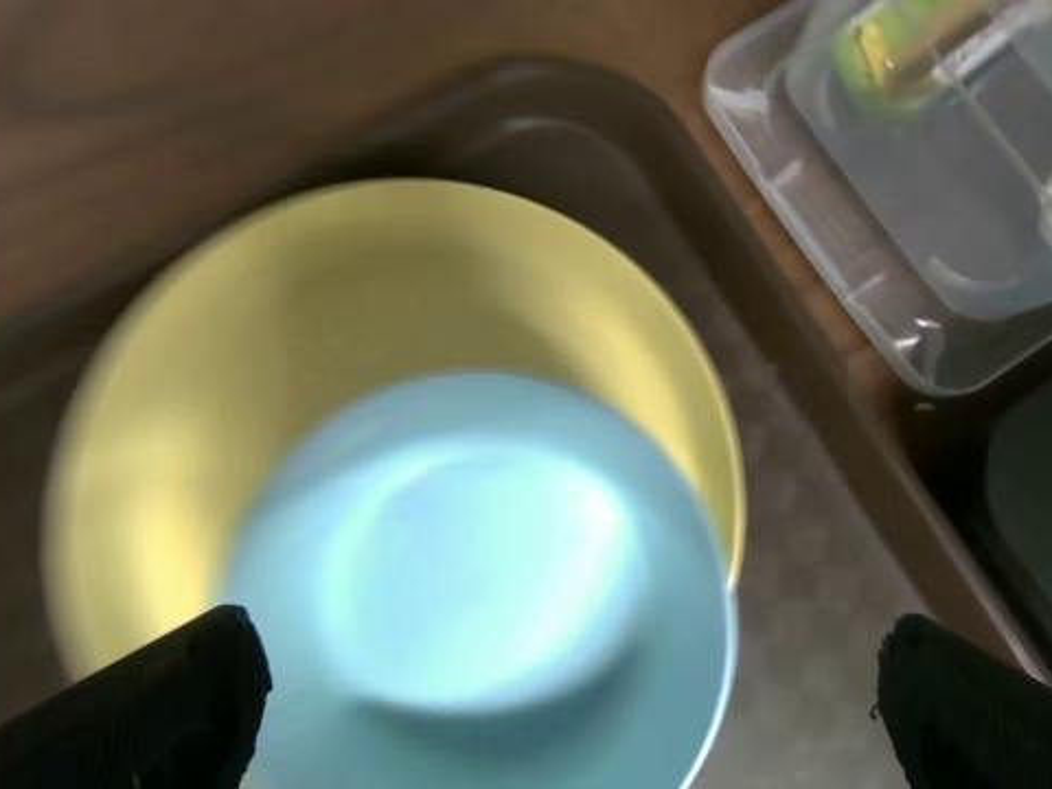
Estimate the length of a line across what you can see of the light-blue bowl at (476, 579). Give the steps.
Real size ≈ 12.2 cm
Opposite edges: (226, 580), (726, 580)
Size in pixels = 726 - 226 = 500 px
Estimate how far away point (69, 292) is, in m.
0.217
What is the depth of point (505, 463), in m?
0.202
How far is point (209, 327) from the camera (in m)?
0.205
